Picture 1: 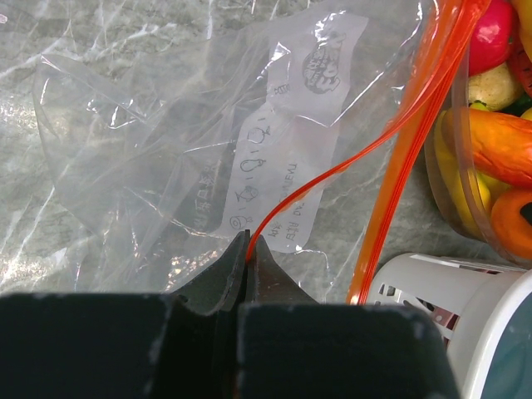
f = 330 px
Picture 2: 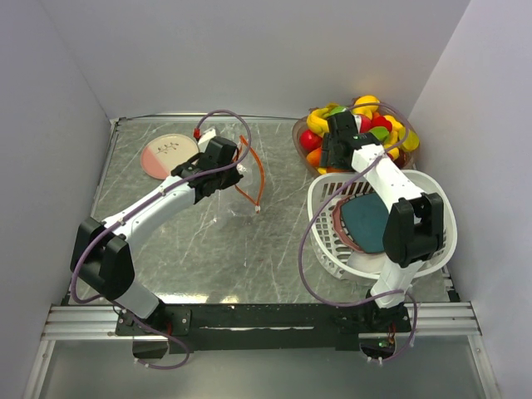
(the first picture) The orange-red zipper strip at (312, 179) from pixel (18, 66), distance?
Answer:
0.270 m
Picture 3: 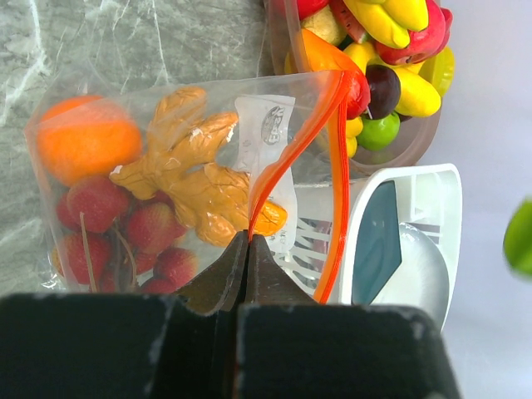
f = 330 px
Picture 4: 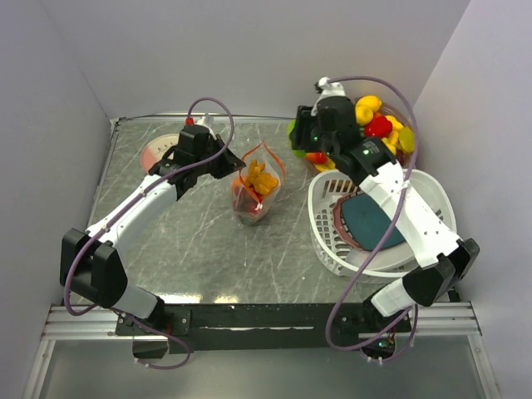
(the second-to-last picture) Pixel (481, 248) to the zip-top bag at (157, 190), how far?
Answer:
0.667 m
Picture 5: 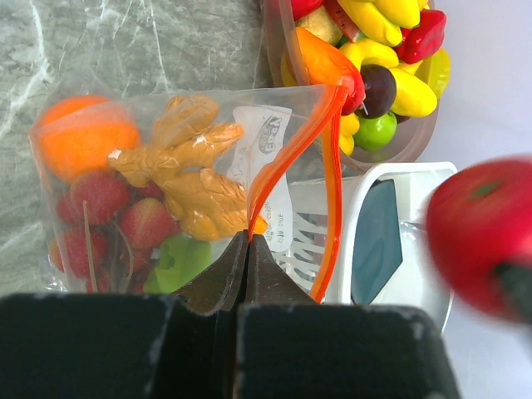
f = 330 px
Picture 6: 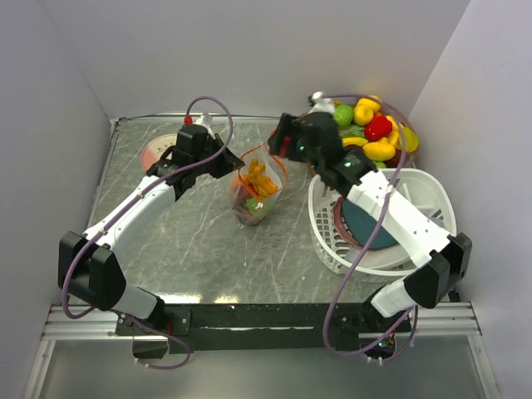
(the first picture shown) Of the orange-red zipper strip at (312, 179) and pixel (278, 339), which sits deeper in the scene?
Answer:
the orange-red zipper strip at (312, 179)
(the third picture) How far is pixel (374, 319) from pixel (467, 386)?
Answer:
0.879 m
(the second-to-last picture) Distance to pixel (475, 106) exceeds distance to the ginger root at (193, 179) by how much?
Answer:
0.384 m
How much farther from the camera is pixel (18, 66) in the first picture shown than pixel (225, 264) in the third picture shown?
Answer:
0.134 m
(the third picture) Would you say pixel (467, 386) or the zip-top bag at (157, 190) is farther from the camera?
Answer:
pixel (467, 386)
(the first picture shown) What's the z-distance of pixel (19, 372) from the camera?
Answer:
0.029 m
